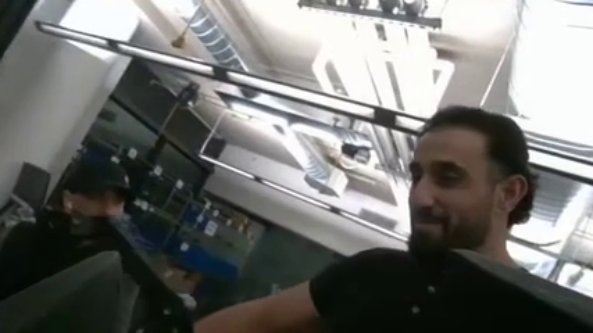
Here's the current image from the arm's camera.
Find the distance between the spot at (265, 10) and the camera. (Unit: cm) 364.3 cm
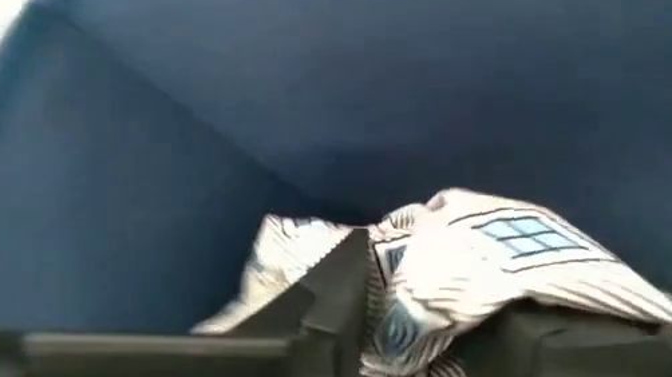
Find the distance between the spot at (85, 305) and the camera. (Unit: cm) 14.7 cm
